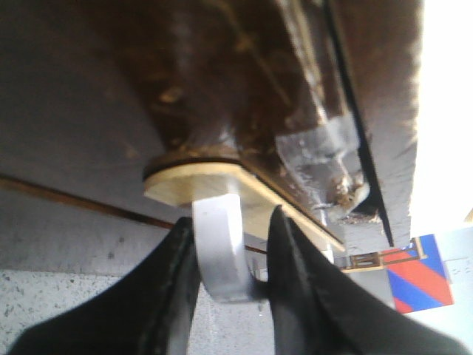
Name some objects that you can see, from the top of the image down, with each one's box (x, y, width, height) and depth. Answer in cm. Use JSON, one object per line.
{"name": "dark brown wooden panel", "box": [330, 0, 92, 246], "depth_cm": 6.2}
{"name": "dark brown wooden panel", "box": [80, 0, 267, 217], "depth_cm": 6.5}
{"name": "dark brown wooden panel", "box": [0, 1, 186, 220], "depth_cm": 7.1}
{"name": "wooden board", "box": [145, 163, 199, 88], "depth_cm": 9.7}

